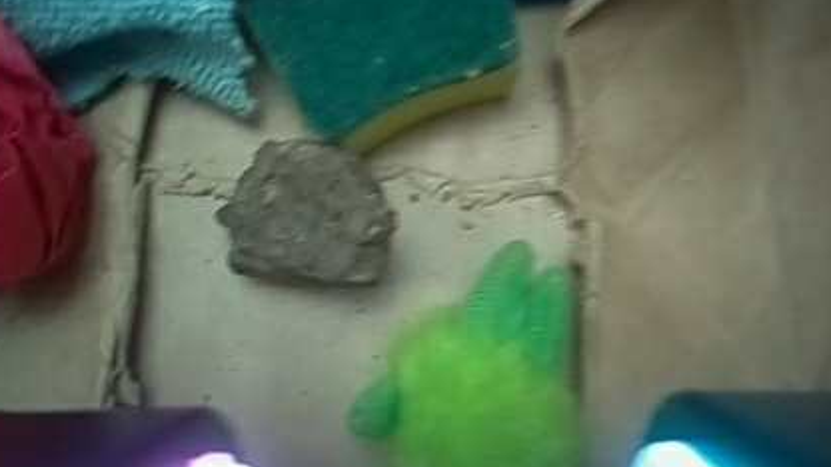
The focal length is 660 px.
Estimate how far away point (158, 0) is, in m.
0.135
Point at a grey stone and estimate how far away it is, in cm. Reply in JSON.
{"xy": [306, 216], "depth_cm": 14.0}
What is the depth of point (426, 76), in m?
0.147
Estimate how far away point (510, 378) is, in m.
0.134
